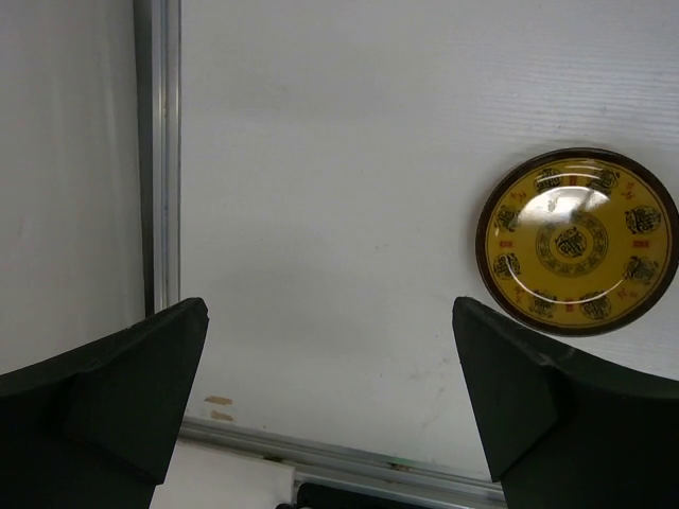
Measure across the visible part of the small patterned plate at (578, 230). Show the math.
True span ~ 15.3 cm
Edges: (577, 148), (577, 335)
Span in pixels = 335 - 148 = 187 px
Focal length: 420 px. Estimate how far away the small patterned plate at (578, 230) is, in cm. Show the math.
Distance from the camera = focal length * true span / span in pixels = 420 * 15.3 / 187 = 34.4 cm
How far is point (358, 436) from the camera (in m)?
0.417
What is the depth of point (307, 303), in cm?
40.2
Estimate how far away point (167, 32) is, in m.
0.386
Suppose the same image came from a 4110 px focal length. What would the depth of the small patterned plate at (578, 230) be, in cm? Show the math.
Distance from the camera = focal length * true span / span in pixels = 4110 * 15.3 / 187 = 336.3 cm
